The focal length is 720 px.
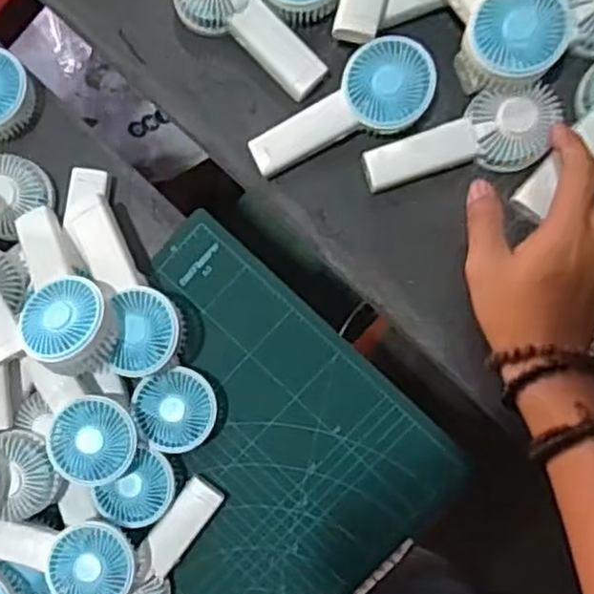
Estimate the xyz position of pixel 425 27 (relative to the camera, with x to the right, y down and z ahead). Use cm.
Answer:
(9.1, -20.3, 59.9)

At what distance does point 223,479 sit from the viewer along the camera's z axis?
561 mm

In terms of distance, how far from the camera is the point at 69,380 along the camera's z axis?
1.631 feet

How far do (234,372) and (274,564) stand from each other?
0.517ft

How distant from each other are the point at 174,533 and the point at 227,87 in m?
0.355

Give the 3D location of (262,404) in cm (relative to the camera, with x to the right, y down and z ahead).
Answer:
(-3.1, 8.8, 57.0)

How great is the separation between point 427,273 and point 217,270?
0.548ft

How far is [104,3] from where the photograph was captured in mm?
585

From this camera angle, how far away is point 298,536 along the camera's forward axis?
0.564 metres

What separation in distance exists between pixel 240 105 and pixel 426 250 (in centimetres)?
18.8

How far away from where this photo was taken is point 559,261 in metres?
0.496

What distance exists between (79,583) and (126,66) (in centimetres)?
40.4

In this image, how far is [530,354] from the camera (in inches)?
18.86

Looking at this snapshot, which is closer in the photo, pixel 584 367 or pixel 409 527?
pixel 584 367

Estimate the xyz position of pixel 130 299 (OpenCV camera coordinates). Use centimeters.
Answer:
(-12.2, 0.3, 50.6)

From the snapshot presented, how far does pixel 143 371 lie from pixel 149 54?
26.1cm

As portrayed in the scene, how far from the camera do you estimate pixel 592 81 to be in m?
0.587

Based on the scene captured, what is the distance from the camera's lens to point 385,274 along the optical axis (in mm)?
590

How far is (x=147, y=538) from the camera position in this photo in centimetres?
53.2

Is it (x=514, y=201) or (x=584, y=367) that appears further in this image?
(x=514, y=201)
